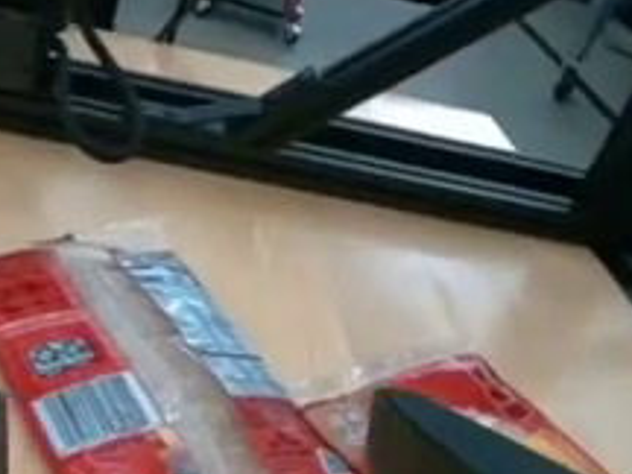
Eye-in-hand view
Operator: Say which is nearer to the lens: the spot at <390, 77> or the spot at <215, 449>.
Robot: spot at <215, 449>
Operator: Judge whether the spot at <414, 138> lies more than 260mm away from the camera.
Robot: Yes.
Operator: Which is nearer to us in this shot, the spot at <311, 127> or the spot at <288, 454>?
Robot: spot at <288, 454>
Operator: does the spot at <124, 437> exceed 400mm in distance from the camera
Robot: No.
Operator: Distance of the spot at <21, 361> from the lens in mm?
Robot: 335
